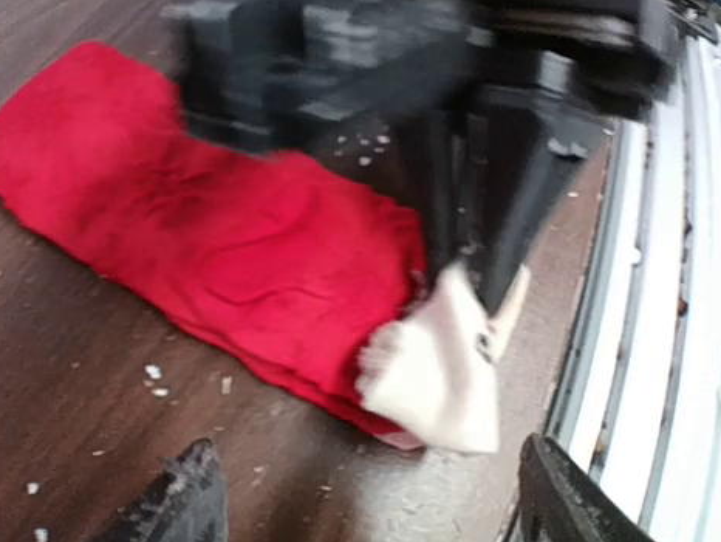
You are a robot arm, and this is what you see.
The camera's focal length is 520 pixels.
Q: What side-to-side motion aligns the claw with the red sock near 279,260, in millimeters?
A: That's 30 mm left.
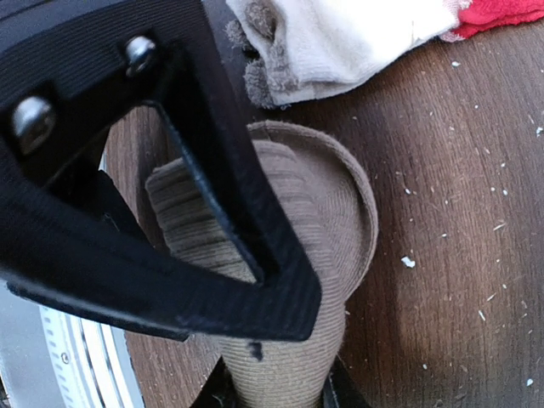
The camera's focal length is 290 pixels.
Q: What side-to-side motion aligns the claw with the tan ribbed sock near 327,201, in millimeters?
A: That's 13 mm right.
